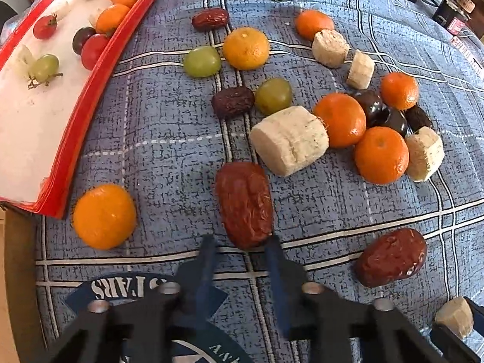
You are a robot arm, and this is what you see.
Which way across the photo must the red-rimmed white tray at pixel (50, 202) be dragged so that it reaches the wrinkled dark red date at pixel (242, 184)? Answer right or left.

Right.

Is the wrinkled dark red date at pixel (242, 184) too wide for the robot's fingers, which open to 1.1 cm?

Yes.

